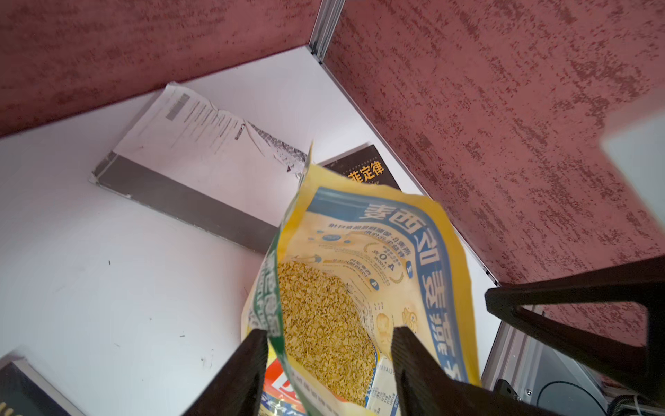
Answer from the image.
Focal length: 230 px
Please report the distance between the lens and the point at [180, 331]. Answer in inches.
~11.1 inches
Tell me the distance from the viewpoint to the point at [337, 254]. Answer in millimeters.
~225 millimeters
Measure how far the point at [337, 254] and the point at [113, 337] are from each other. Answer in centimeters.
~26.6 centimeters
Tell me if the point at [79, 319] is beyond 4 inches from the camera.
Yes
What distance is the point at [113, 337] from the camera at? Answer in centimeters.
~25.8 centimeters
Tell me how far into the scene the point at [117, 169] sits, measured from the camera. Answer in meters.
~0.304 meters
